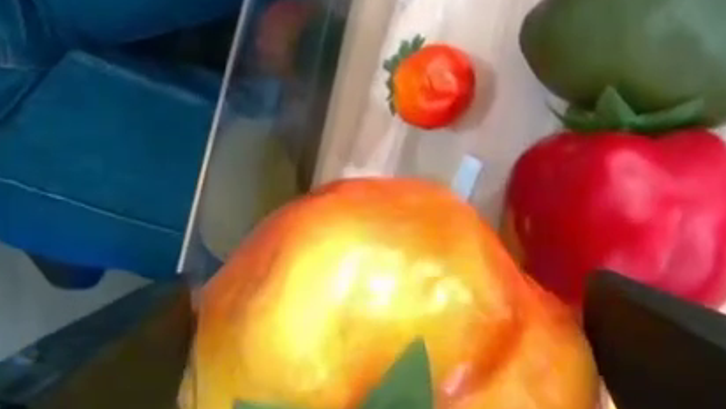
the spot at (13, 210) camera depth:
51.5 centimeters
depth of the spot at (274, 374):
9.2 centimeters
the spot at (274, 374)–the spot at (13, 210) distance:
52.3 centimeters
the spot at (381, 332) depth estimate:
9.3 centimeters
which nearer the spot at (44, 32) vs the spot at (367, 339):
the spot at (367, 339)
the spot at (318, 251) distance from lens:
9.6 centimeters
